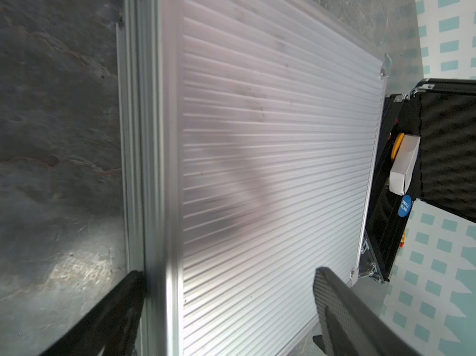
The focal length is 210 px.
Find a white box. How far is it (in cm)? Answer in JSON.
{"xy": [400, 175], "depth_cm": 33.7}
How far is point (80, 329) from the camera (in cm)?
6.4
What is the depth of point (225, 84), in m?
0.098
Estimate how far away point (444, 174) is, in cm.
39.8
